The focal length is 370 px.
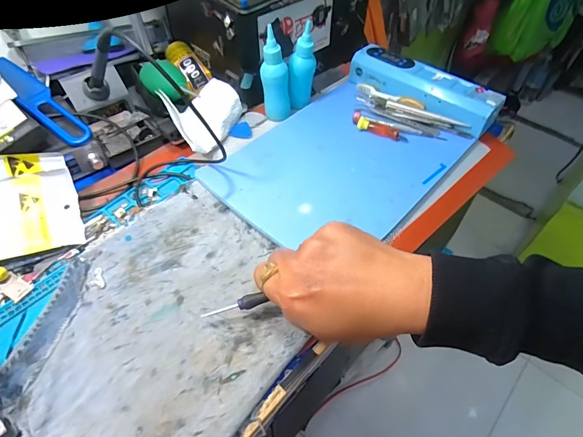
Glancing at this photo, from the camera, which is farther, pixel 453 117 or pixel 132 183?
pixel 453 117

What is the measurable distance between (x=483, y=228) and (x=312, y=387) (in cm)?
120.5

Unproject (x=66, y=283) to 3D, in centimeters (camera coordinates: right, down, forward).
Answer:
(-20.8, 6.0, 34.3)

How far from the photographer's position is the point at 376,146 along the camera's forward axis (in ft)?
1.53

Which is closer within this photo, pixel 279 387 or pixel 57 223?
pixel 279 387

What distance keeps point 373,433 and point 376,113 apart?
870 mm

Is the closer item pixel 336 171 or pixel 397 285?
pixel 397 285

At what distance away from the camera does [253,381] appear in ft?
0.95

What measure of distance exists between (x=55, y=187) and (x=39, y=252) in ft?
0.22

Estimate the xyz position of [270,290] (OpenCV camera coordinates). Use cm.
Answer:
(-1.7, 5.7, 29.1)

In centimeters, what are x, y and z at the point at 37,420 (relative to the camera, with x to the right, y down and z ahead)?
(-18.6, 14.8, 27.1)

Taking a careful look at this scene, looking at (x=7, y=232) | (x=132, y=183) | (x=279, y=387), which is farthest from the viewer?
(x=132, y=183)

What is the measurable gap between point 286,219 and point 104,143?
25.6cm

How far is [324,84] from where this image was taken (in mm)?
573

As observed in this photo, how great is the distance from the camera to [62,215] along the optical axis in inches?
14.70

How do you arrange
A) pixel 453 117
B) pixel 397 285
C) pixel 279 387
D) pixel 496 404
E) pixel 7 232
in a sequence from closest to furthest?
pixel 397 285
pixel 279 387
pixel 7 232
pixel 453 117
pixel 496 404

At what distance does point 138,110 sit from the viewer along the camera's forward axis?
50.3 cm

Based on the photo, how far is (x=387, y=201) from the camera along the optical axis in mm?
410

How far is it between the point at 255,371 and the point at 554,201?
4.789ft

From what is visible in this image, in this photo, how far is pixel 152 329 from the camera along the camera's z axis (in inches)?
12.57

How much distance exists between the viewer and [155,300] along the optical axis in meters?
0.34

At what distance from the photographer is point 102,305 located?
33.2 cm

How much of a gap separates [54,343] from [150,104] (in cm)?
30.6
